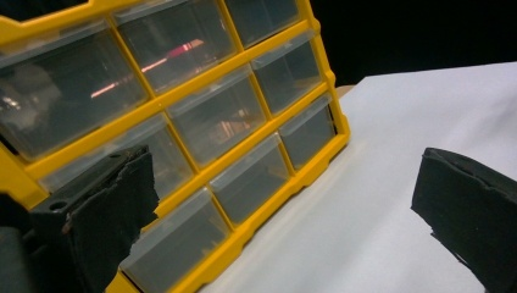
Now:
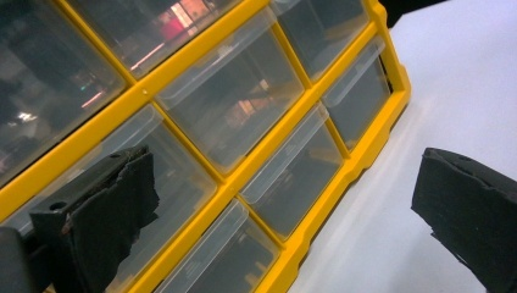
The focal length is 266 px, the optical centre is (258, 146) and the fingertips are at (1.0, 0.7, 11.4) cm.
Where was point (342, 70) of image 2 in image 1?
[296, 111]
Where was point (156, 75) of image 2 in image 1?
[169, 94]
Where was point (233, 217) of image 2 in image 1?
[200, 197]
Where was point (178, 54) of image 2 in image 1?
[186, 83]
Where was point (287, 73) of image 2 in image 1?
[256, 108]
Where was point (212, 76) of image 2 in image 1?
[205, 101]
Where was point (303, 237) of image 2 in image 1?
[249, 225]
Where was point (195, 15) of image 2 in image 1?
[203, 60]
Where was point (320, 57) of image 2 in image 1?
[281, 100]
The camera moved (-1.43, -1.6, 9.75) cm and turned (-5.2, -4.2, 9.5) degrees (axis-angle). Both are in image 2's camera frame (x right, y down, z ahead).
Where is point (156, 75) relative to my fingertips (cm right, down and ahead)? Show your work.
Match in image 1: (169, 94)
Lens distortion: small
With the camera's turn undone = (169, 94) rotated by (5.2, 4.2, -9.5) degrees = (179, 84)
Parallax in x = 179 - 156 = 23 px
Pixels from centre = 179 - 258 = -79 px
Depth = (focal length · move right - pixels from centre · move ahead) / parallax = (266 · (-1.43) - (-79) · 9.75) / 23 = (-380.38 - (-770.25)) / 23 = 389.87 / 23 = 17.0 cm
Right of the camera = (x - centre x) · depth / focal length = (156 - 258) · 17.0 / 266 = -6.5 cm
Down from the camera = (y - centre y) · depth / focal length = (75 - 146) · 17.0 / 266 = -4.5 cm
Offset = (right, down, depth) - fingertips = (-6.5, -4.5, 17.0) - (1.0, 0.7, 11.4) = (-7.5, -5.2, 5.6) cm
Is that point where the fingertips would close? no
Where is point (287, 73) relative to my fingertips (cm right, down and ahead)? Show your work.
Match in image 1: (256, 108)
Lens distortion: small
With the camera's turn undone = (256, 108) rotated by (5.2, 4.2, -9.5) degrees = (267, 82)
Parallax in x = 267 - 287 = -20 px
Pixels from centre = 267 - 258 = 9 px
Depth = (focal length · move right - pixels from centre · move ahead) / parallax = (266 · (-1.43) - 9 · 9.75) / (-20) = (-380.38 - 87.75) / (-20) = -468.13 / (-20) = 23.4 cm
Right of the camera = (x - centre x) · depth / focal length = (287 - 258) · 23.4 / 266 = 2.6 cm
Down from the camera = (y - centre y) · depth / focal length = (73 - 146) · 23.4 / 266 = -6.4 cm
Offset = (right, down, depth) - fingertips = (2.6, -6.4, 23.4) - (1.0, 0.7, 11.4) = (1.6, -7.1, 12.0) cm
Is that point where the fingertips would close? no
